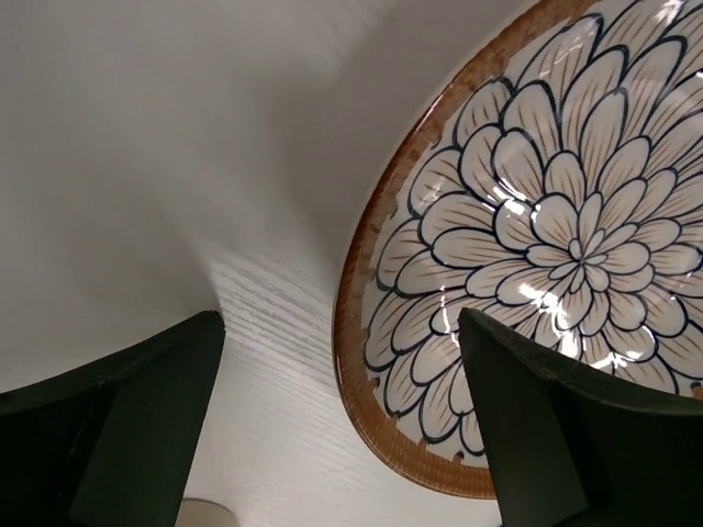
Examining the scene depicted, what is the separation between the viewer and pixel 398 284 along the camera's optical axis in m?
0.14

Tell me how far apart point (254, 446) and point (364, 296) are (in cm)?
9.9

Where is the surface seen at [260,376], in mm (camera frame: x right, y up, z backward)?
(-37, -42, -168)

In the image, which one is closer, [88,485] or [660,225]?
[88,485]

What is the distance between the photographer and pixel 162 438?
0.10 metres

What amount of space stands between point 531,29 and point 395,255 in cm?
6.9

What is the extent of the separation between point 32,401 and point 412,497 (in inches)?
8.36

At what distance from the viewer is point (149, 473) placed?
0.10 meters

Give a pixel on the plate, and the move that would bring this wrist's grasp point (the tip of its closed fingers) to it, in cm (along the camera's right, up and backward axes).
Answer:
(549, 243), offset (7.8, 2.6, -0.9)

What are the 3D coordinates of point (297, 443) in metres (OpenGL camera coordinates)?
(-0.026, -0.077, -0.191)

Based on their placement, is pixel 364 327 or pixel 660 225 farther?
pixel 660 225

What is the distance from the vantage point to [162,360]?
10.2 centimetres

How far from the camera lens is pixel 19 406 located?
0.07 m

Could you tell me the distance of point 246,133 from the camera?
12.4 cm

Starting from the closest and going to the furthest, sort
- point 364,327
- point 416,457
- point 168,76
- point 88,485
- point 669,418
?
point 669,418, point 88,485, point 168,76, point 364,327, point 416,457

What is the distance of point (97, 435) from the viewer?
7.6 centimetres

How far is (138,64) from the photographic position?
0.11 metres

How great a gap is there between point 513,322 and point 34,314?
0.17 m
